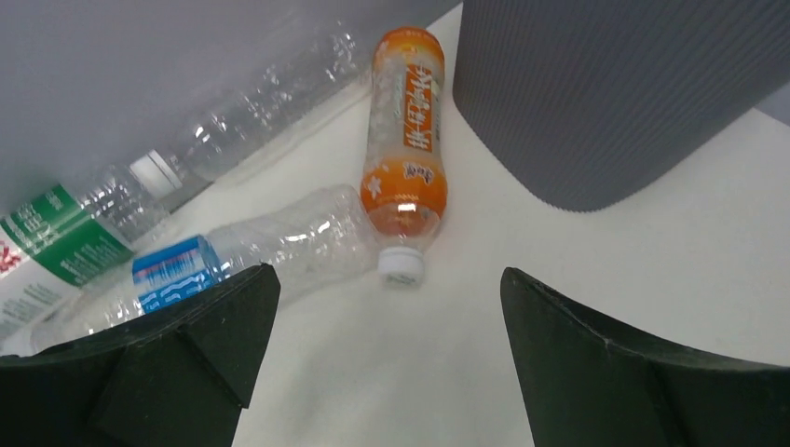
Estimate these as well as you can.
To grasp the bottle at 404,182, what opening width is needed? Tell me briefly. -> Maybe 5.2cm.
